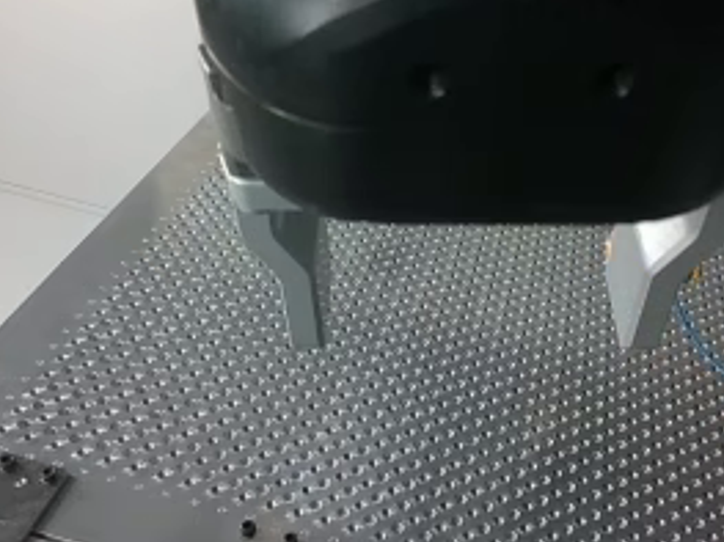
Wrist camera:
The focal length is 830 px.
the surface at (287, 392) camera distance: 0.68 m.
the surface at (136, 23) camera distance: 1.65 m.
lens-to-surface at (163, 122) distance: 1.77 m.
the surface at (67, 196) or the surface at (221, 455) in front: The surface at (221, 455).
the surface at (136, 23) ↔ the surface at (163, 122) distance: 0.21 m.
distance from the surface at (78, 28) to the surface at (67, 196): 0.43 m.
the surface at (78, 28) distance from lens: 1.69 m.
